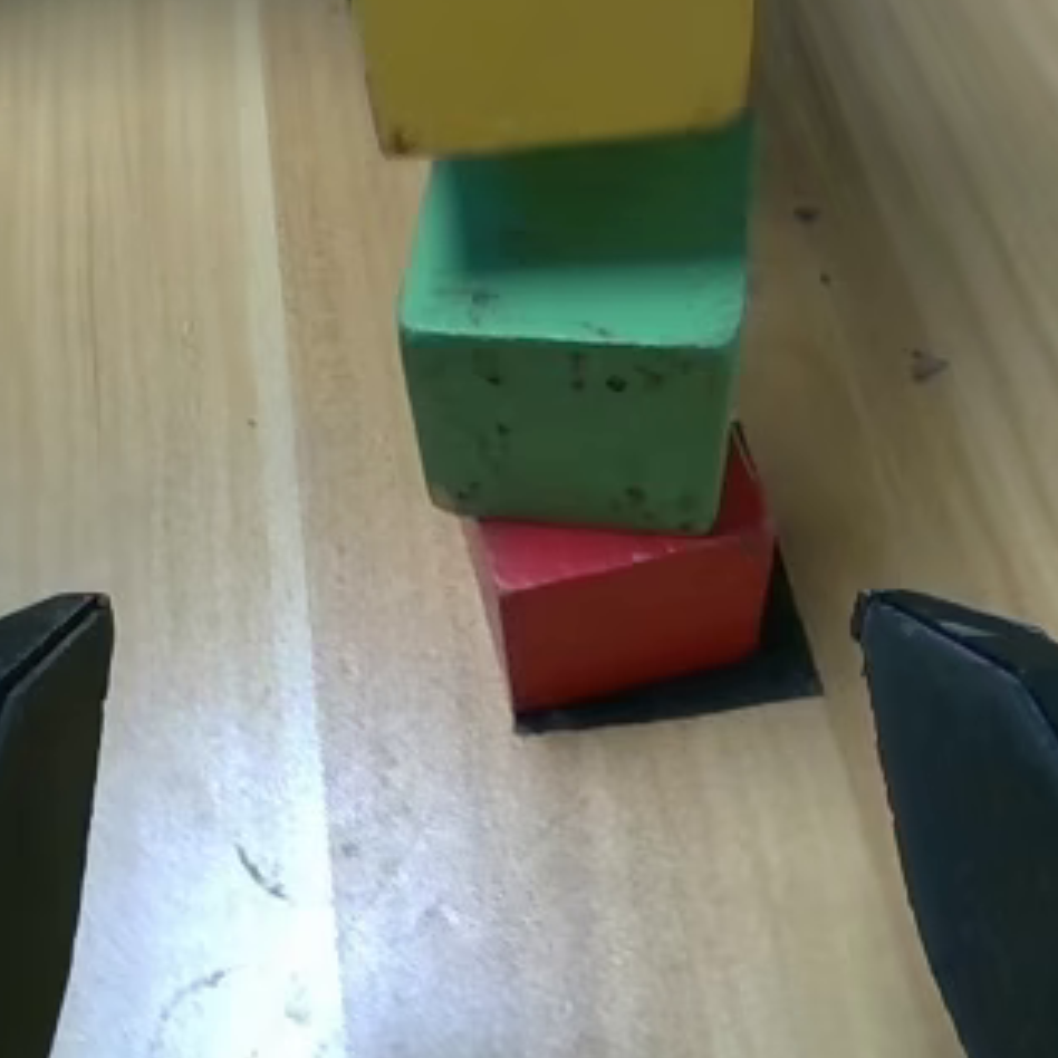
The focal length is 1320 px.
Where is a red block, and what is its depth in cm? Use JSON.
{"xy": [600, 614], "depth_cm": 18.1}
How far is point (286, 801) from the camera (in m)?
0.204
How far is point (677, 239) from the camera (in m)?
0.146
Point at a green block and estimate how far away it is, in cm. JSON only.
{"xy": [577, 272], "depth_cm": 14.6}
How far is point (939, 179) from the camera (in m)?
0.243
